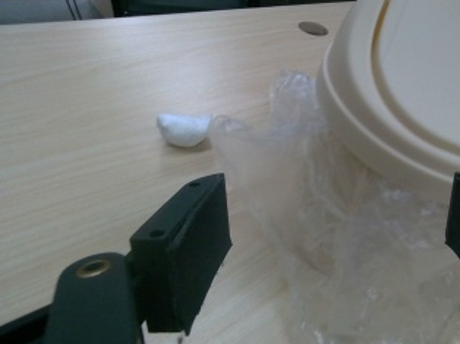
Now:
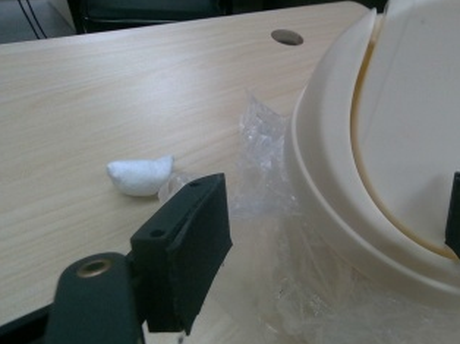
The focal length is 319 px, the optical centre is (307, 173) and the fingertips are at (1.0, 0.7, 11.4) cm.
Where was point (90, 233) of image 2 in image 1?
[140, 172]
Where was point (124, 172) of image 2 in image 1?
[171, 123]
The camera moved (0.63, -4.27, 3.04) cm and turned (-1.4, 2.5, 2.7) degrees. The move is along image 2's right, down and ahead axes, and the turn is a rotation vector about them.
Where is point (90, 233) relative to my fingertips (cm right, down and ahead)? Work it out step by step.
In image 1: (140, 172)
Lens distortion: small
Without the rotation = (140, 172) rotated by (1.4, -2.5, -2.7) degrees = (122, 172)
Disparity in y = 172 - 233 = -61 px
Pixels from centre = 172 - 173 = -1 px
Depth = (focal length × move down - pixels from centre × move ahead) / disparity = (319 × (-4.27) - (-1) × 3.04) / (-61) = (-1362.13 - (-3.04)) / (-61) = -1359.09 / (-61) = 22.3 cm
Right of the camera ≈ -15.4 cm
Down from the camera ≈ 4.3 cm
From the fingertips = (right, down, depth) - fingertips = (-15.4, 4.3, 22.3) - (1.0, 0.7, 11.4) = (-16.4, 3.6, 10.9) cm
Between the fingers? no
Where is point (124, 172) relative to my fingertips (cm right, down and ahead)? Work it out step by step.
In image 1: (171, 123)
Lens distortion: small
Without the rotation = (171, 123) rotated by (1.4, -2.5, -2.7) degrees = (151, 121)
Disparity in y = 121 - 172 = -51 px
Pixels from centre = 121 - 173 = -52 px
Depth = (focal length × move down - pixels from centre × move ahead) / disparity = (319 × (-4.27) - (-52) × 3.04) / (-51) = (-1362.13 - (-158.08)) / (-51) = -1204.05 / (-51) = 23.6 cm
Right of the camera ≈ -13.8 cm
Down from the camera ≈ 0.0 cm
From the fingertips = (right, down, depth) - fingertips = (-13.8, 0.0, 23.6) - (1.0, 0.7, 11.4) = (-14.8, -0.7, 12.2) cm
Between the fingers? no
